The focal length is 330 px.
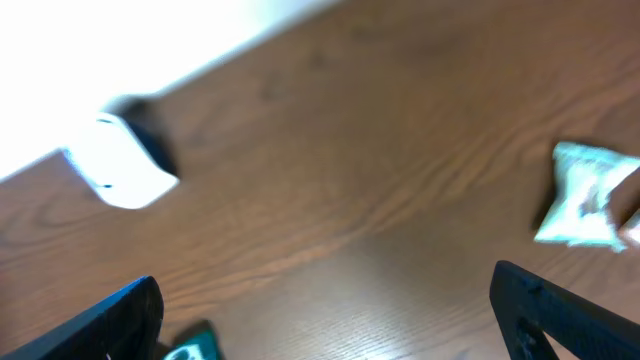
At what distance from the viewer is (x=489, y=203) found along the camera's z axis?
44.5 centimetres

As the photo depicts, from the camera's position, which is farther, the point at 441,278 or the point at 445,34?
the point at 445,34

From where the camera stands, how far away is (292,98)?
51.9cm

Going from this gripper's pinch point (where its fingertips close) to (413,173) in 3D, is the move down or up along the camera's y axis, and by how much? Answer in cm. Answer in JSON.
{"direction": "up", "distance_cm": 4.2}

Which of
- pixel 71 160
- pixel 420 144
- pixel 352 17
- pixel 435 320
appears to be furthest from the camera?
pixel 71 160

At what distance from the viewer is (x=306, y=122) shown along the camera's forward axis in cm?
50.9

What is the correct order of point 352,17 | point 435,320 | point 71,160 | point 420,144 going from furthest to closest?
point 71,160 > point 352,17 > point 420,144 > point 435,320

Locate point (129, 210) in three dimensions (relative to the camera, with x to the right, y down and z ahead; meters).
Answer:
(-0.314, 0.053, 0.539)

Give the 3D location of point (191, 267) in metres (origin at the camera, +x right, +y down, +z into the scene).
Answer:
(-0.196, 0.139, 0.505)

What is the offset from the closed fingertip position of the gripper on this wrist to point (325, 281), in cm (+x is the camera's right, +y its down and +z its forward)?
(1.2, 11.3, 37.2)

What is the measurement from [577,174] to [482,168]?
11.5 cm

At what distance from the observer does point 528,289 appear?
3.00 inches

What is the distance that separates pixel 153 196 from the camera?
20.21 inches

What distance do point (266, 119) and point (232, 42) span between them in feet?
0.42

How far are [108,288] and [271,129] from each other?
0.37m

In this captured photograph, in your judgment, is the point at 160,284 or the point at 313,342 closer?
the point at 313,342

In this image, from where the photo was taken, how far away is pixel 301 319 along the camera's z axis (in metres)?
0.46

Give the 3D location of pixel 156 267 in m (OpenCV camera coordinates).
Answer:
(-0.256, 0.142, 0.515)

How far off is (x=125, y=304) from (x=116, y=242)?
1.791 feet

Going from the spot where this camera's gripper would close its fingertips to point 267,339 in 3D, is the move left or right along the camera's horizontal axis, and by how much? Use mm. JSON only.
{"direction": "left", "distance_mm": 71}

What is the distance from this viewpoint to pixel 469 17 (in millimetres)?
491

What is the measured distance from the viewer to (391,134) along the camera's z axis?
483 millimetres

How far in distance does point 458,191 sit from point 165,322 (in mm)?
481

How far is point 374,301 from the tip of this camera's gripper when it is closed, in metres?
0.39

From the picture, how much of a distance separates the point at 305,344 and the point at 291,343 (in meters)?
0.02

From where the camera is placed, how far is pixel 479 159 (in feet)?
1.50

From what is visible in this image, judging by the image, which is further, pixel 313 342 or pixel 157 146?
pixel 157 146
